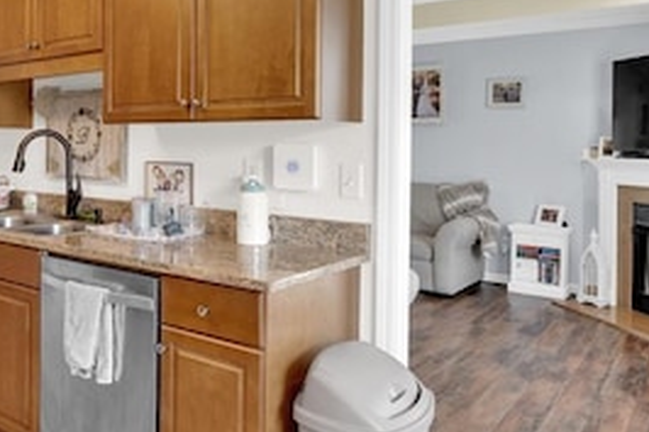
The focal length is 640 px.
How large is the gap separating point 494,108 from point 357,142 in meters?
4.32

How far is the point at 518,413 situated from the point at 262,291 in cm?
215

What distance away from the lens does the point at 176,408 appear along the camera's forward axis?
2.05 m

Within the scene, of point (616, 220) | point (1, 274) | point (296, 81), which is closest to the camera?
point (296, 81)

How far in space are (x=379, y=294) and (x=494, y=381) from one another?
72.5 inches

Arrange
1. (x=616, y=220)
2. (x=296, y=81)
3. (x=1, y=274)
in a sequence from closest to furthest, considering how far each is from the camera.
1. (x=296, y=81)
2. (x=1, y=274)
3. (x=616, y=220)

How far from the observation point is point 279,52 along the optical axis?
2104 mm

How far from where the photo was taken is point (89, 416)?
2253mm

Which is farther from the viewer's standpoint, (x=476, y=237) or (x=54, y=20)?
(x=476, y=237)

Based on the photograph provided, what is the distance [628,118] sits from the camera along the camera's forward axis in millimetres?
5589

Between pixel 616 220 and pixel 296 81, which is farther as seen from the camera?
pixel 616 220

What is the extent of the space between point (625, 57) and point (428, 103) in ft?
5.42

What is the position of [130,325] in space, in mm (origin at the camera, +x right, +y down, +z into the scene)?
(-661, 369, 2105)

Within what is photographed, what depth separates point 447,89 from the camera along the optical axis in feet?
21.7

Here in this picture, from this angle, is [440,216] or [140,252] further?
[440,216]

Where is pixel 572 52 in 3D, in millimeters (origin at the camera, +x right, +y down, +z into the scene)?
(2032, -1448, 6051)

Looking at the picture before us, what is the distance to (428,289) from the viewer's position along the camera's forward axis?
5.92 meters

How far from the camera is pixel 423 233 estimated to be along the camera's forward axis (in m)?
6.04

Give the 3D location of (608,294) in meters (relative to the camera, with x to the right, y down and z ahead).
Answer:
(2.12, 0.56, 5.84)

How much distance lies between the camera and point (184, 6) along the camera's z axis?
2257 millimetres

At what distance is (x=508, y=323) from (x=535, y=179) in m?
1.65

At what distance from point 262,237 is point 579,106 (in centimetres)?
445

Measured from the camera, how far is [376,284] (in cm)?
239
